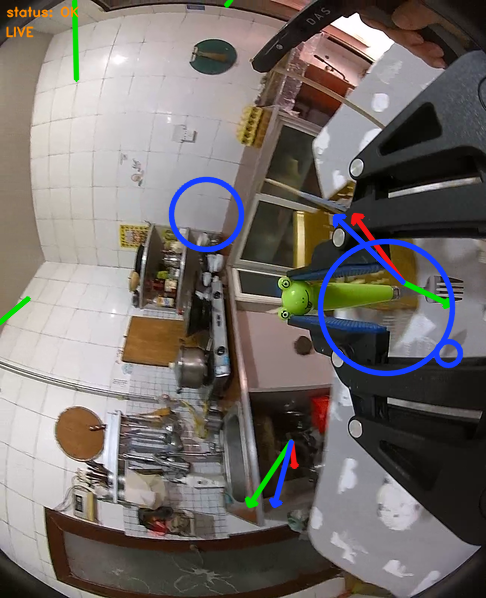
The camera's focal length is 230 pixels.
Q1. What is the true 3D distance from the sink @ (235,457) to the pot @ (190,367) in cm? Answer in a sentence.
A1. It comes to 53.6 centimeters.

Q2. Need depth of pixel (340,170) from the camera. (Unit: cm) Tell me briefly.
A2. Depth: 43.2 centimeters.

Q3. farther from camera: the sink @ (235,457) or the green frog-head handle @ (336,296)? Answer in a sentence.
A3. The sink is the more distant one.

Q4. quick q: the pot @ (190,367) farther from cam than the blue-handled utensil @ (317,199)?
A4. Yes.

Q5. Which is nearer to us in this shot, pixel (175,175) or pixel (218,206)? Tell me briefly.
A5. pixel (175,175)

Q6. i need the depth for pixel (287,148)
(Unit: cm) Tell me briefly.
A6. Estimated at 110.1 centimeters.

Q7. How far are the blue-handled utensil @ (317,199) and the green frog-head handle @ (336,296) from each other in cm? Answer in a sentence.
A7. That's roughly 23.5 centimeters.

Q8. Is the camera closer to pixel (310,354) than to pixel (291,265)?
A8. Yes.

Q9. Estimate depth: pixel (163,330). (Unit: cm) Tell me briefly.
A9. 175.7 centimeters, roughly.

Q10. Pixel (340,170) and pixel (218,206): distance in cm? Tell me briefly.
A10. Around 157.2 centimeters, point to point.

